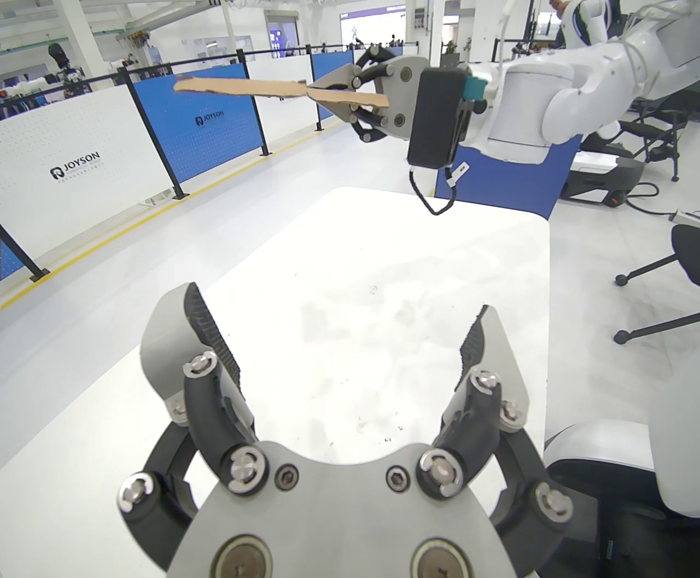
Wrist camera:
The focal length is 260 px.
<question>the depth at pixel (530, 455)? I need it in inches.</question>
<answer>Approximately 2.8 inches.</answer>
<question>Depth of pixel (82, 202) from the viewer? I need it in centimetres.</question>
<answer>About 209.6 centimetres.</answer>
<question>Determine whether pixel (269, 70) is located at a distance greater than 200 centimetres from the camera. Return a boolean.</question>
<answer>True</answer>
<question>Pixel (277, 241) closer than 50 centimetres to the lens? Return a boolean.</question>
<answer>False</answer>
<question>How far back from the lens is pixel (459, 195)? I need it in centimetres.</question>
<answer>About 149.2 centimetres from the camera.</answer>
